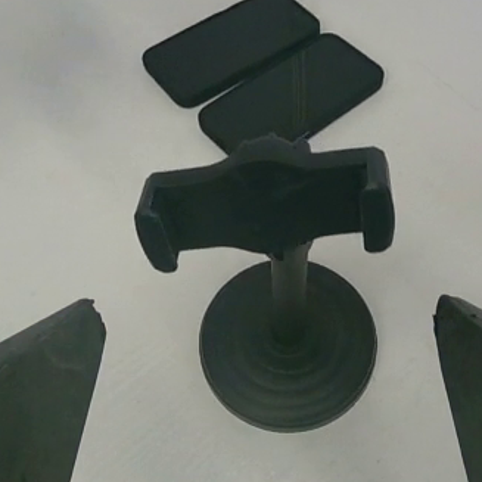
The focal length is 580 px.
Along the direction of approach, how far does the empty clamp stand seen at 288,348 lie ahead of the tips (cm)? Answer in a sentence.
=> In the gripper's forward direction, the gap from the tips to the empty clamp stand seen at 288,348 measures 9.4 cm.
